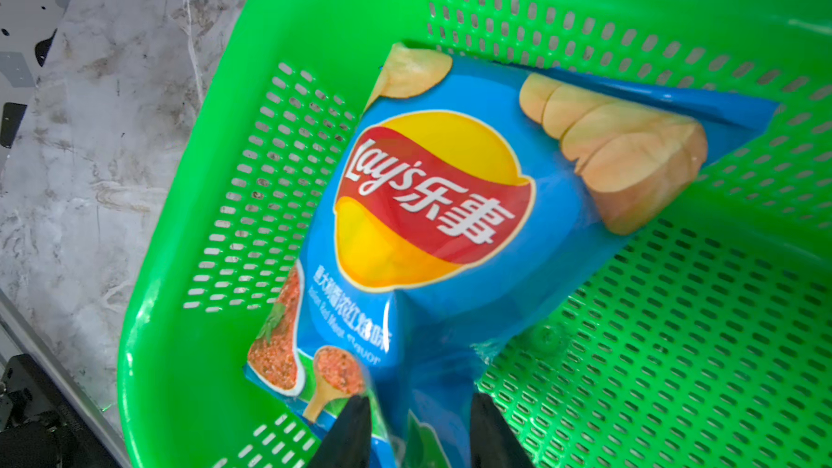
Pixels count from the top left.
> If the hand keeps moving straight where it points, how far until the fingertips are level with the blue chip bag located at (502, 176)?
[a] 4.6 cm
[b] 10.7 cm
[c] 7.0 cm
[a] 4.6 cm
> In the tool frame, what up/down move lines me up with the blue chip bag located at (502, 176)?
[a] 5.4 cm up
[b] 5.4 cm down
[a] 5.4 cm up
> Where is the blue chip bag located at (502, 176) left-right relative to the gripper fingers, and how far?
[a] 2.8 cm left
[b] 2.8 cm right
[b] 2.8 cm right
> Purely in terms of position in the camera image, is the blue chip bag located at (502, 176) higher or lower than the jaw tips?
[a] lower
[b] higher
[b] higher
